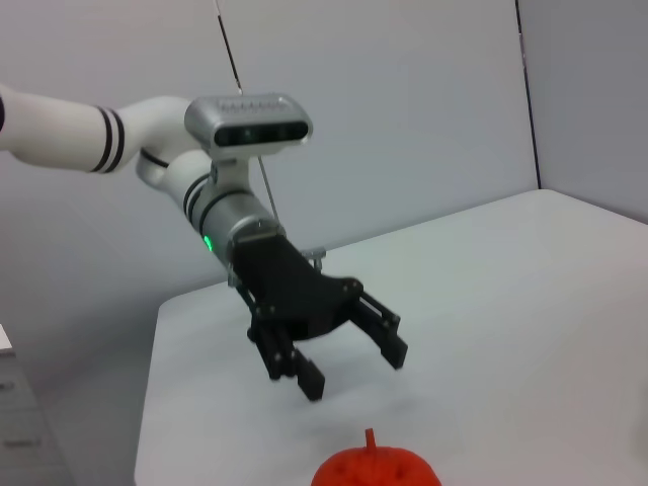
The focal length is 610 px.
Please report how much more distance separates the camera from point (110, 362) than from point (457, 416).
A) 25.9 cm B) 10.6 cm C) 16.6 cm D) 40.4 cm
D
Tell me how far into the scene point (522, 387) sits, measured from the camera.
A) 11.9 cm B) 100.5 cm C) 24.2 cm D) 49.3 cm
D
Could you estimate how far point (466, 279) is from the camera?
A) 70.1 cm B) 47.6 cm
A
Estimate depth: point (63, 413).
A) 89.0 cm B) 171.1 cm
A
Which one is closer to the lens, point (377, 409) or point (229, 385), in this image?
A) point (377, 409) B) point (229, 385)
A
